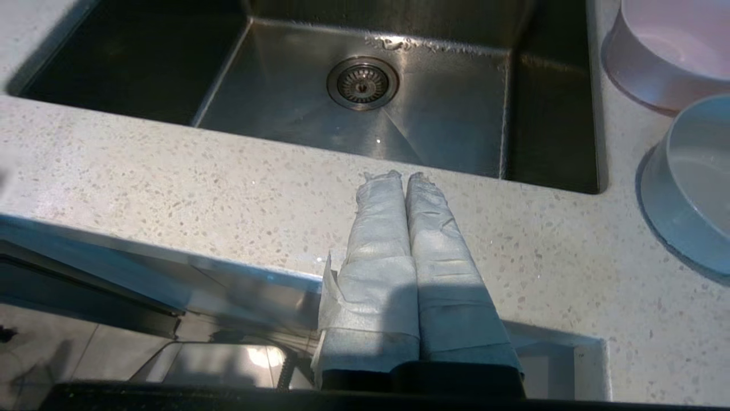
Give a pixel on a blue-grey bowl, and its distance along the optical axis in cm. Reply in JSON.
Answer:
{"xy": [692, 182], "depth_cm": 24.6}

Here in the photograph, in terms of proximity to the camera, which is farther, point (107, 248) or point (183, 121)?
point (183, 121)

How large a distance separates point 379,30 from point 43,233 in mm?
502

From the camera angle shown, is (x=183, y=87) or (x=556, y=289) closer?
(x=556, y=289)

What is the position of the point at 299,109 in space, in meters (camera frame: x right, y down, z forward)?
(-0.099, -0.142, 0.535)

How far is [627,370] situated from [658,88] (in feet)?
0.649

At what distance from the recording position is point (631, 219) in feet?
0.780

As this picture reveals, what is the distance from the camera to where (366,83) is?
1.803 feet

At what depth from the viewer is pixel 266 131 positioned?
0.524 metres

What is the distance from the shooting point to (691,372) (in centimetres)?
19.5

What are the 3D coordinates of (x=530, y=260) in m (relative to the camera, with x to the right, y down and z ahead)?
(0.102, 0.033, 0.227)

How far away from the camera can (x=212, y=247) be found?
23.0 cm

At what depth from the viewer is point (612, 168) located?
25.5 centimetres

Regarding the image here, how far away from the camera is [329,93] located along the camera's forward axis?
54.5cm

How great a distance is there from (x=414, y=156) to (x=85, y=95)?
1.239ft

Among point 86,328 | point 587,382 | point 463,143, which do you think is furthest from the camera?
point 86,328

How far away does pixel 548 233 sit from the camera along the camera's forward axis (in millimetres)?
234

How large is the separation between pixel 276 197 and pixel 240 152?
0.047m
